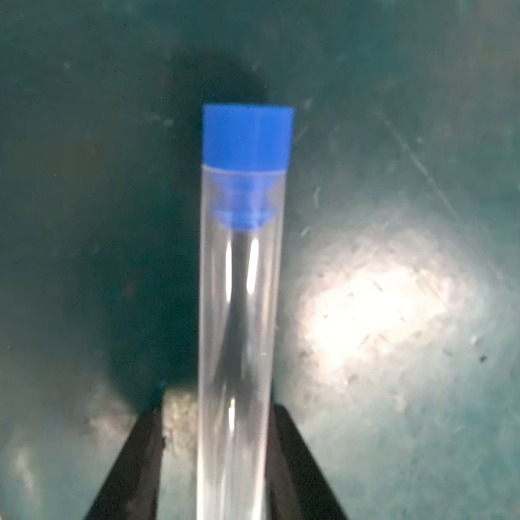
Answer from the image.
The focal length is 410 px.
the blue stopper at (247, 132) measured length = 15 mm
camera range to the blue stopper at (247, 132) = 69 mm
